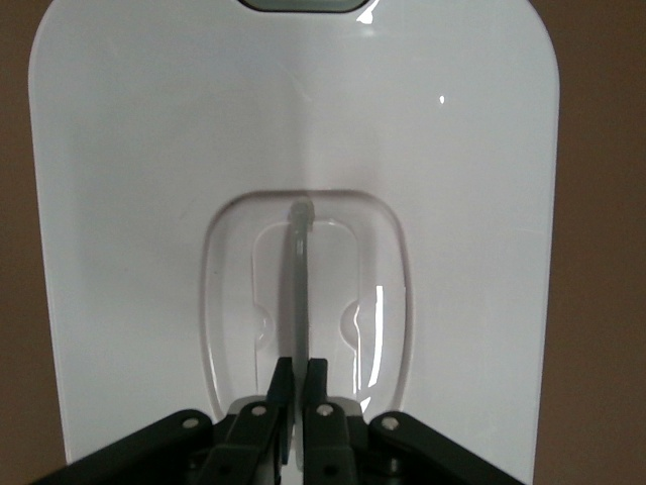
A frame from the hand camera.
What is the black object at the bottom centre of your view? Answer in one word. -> Gripper
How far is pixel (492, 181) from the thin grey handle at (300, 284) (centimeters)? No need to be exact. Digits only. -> 10
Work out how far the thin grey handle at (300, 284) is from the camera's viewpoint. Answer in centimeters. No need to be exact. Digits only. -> 18
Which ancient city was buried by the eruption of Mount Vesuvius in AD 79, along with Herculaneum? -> Pompeii
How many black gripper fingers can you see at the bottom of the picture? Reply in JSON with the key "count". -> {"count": 2}
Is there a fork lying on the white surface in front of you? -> No, there's no fork on the white surface.
